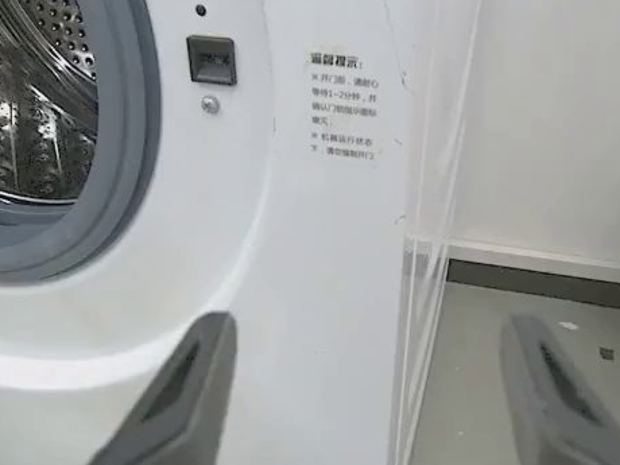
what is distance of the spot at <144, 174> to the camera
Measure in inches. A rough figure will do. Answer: Approx. 15 inches.
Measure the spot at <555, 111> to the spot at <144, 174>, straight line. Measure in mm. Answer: Approx. 560 millimetres.
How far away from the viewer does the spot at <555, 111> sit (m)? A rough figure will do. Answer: Approx. 0.77 metres.
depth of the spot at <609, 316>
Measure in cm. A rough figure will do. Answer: Approx. 88 centimetres.
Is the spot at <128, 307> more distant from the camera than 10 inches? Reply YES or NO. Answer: YES.
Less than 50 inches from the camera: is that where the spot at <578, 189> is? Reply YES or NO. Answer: YES.
